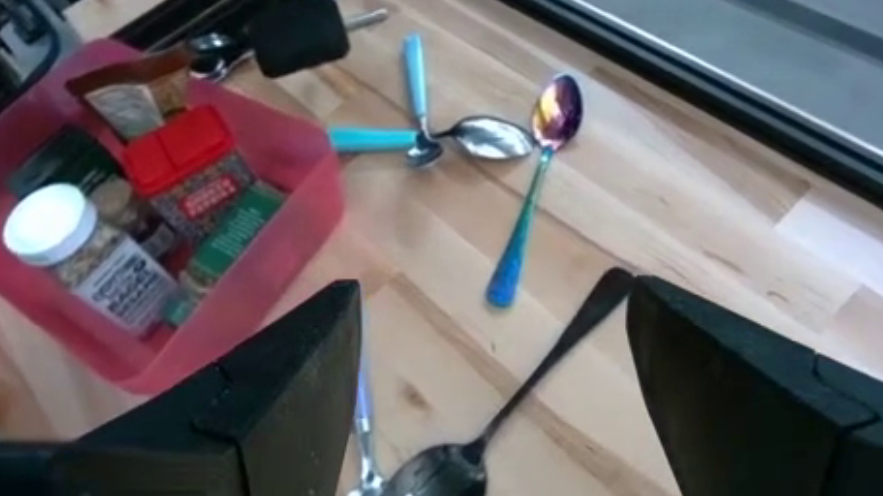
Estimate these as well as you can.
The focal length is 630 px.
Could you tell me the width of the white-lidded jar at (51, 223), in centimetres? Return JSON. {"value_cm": 4.0}
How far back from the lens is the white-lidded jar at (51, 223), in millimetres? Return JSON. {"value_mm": 327}
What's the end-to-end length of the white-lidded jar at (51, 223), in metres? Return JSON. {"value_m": 0.105}
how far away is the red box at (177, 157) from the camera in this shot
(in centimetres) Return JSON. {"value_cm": 37.6}
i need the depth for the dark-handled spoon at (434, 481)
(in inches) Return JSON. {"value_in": 12.5}
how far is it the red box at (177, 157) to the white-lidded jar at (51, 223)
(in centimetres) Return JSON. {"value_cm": 7.7}
